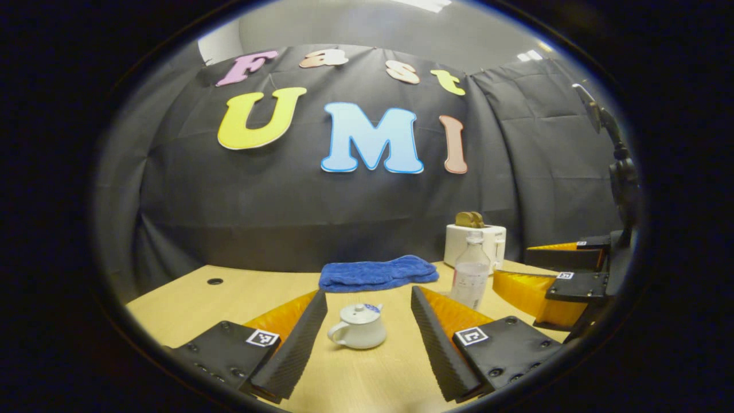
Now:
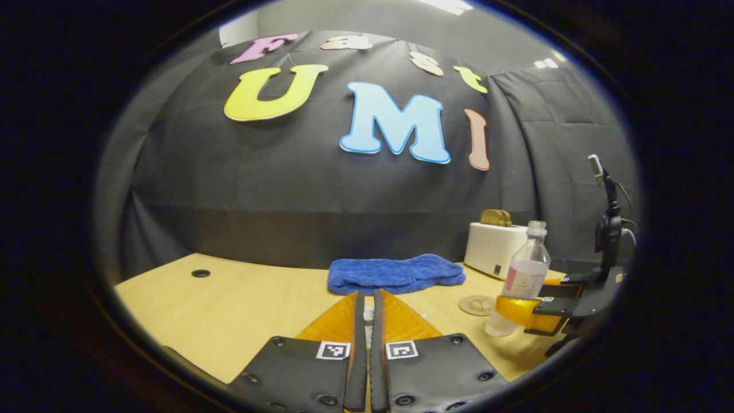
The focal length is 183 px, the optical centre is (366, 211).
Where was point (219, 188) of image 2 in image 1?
[223, 209]
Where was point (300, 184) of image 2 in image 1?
[291, 203]
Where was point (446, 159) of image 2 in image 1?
[419, 169]
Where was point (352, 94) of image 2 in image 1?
[329, 116]
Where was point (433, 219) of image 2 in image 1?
[411, 224]
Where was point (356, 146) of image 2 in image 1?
[335, 166]
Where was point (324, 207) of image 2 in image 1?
[313, 221]
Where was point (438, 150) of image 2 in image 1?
[412, 161]
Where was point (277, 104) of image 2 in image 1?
[264, 131]
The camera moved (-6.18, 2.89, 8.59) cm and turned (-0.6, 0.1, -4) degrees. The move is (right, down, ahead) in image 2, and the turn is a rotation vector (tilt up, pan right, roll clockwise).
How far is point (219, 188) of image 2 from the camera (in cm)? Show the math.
Match in image 1: (223, 209)
Lens distortion: too large to triangulate
Depth ~ 41.2 cm
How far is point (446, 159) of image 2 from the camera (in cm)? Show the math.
Match in image 1: (419, 169)
Lens distortion: too large to triangulate
Depth ~ 59.1 cm
